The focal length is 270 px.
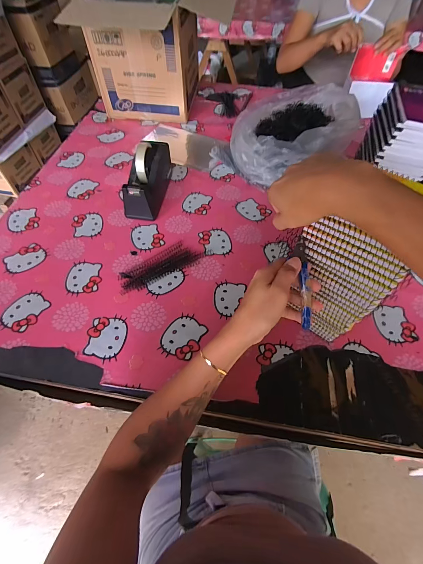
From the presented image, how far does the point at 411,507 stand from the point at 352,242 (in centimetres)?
140.9

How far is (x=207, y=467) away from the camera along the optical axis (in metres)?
0.557

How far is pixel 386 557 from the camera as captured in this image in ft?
3.313

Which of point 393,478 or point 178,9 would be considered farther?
point 393,478

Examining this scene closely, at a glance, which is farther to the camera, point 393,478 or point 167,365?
point 393,478

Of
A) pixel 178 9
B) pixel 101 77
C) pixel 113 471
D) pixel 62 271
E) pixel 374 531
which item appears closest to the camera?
pixel 113 471

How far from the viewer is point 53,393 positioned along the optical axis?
452 mm

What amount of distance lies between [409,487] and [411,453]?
3.529 feet

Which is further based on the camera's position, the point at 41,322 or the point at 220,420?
the point at 41,322

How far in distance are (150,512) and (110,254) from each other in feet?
1.761

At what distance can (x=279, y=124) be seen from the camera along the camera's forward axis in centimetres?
70.2

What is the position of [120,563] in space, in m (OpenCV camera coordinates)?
(-0.083, 0.257, 0.246)

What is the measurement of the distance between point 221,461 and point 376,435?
301 millimetres

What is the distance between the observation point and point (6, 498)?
1.108 meters

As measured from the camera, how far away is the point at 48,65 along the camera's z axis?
199.3cm

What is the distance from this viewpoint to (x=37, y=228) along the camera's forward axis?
665 millimetres

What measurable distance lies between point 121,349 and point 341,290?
385 mm

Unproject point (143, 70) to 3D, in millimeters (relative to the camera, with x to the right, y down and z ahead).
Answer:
(-209, -655, 832)

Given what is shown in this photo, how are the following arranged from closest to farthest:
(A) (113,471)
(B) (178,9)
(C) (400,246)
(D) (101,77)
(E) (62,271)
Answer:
1. (C) (400,246)
2. (A) (113,471)
3. (E) (62,271)
4. (B) (178,9)
5. (D) (101,77)

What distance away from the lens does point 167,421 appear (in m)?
0.318

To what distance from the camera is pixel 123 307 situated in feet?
1.769

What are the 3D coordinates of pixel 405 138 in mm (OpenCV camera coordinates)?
(302, -223, 419)

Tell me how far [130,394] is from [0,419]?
1215 millimetres
